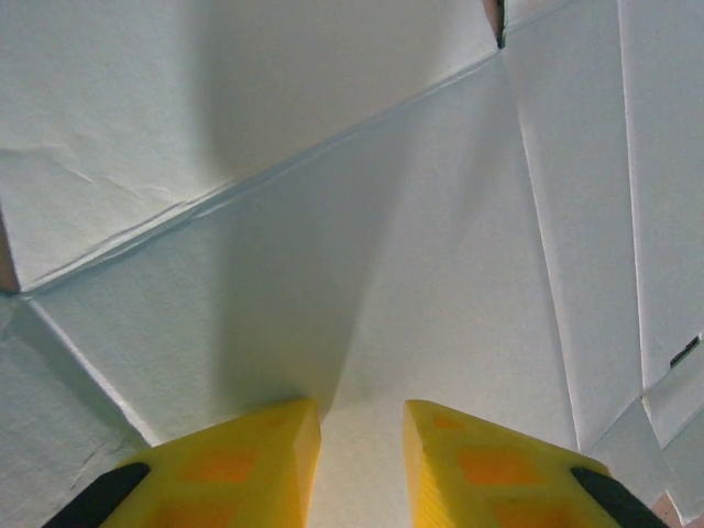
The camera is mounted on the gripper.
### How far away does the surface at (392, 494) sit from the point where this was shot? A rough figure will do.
11 cm

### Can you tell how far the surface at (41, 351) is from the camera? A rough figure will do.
7 cm

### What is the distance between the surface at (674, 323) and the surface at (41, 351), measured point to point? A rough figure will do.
20 cm

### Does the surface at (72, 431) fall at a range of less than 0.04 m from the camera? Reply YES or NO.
NO

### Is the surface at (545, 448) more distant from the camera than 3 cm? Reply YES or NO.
YES

